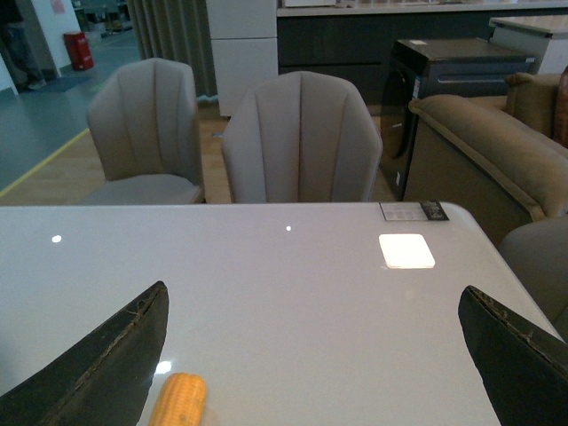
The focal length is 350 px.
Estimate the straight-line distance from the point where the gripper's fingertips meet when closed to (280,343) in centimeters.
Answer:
43.8

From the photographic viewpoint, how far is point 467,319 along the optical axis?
9.6 centimetres

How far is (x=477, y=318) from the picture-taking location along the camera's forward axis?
9.2 centimetres

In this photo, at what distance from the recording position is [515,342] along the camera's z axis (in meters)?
0.08

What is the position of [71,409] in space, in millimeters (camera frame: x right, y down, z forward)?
(-37, 34, 61)

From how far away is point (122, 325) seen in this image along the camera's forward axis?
0.08 meters

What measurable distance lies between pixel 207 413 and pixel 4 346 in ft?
1.08

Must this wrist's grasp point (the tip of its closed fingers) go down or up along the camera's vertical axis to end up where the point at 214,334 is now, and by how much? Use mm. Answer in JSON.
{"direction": "down", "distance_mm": 150}

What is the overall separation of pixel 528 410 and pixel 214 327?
0.50 m

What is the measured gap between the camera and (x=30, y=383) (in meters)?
0.06

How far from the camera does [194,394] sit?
1.298ft

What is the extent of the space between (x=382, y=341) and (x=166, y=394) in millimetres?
301

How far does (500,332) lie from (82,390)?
3.53 inches

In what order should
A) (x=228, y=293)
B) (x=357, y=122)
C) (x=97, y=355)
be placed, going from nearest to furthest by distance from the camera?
(x=97, y=355) < (x=228, y=293) < (x=357, y=122)

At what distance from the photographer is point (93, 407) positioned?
67mm

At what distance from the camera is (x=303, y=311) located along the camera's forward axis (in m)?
0.56

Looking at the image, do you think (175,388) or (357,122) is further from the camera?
(357,122)

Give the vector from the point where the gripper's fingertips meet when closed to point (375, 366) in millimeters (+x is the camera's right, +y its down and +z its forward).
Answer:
(116, 180, 375)

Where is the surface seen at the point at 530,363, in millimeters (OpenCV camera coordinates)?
(52, 31, 74)

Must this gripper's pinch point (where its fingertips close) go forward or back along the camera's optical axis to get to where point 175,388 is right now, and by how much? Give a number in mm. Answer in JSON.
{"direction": "forward", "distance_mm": 295}

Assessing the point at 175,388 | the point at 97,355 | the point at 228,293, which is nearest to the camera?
the point at 97,355

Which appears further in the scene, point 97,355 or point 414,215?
point 414,215

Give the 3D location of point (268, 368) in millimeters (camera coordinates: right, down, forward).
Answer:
(-21, 202, 468)

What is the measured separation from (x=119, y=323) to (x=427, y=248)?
698 mm

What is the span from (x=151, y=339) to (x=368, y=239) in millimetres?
674

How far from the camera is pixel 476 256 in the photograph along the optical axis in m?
0.67
